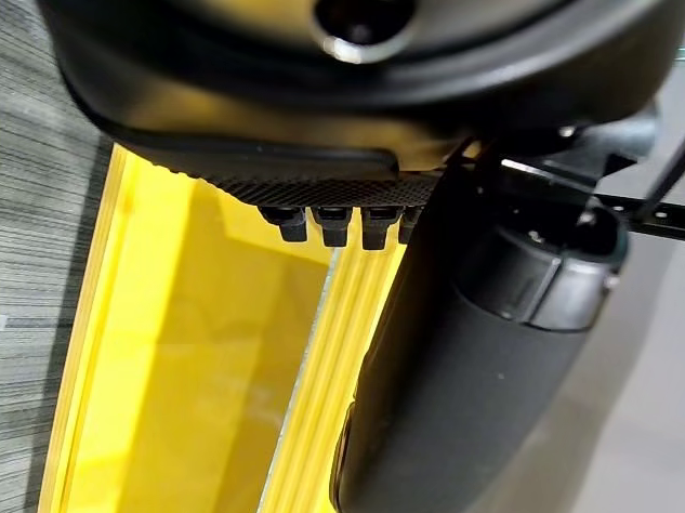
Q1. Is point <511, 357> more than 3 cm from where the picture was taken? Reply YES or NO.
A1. YES

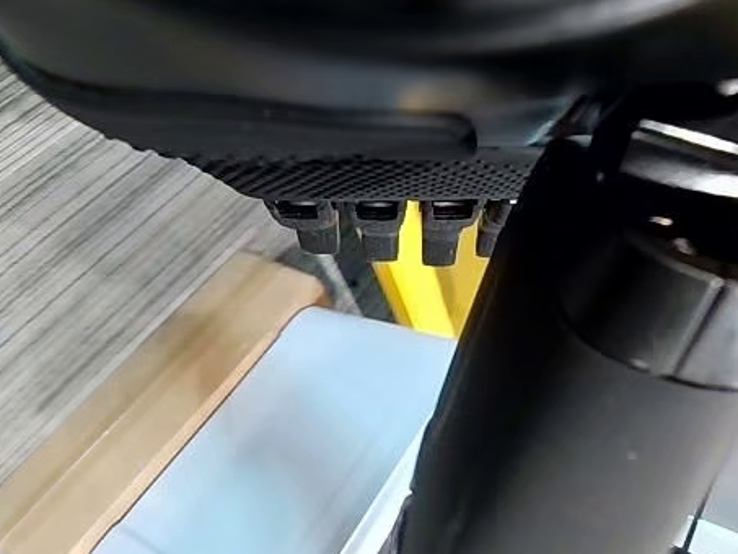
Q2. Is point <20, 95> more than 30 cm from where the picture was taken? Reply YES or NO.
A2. YES

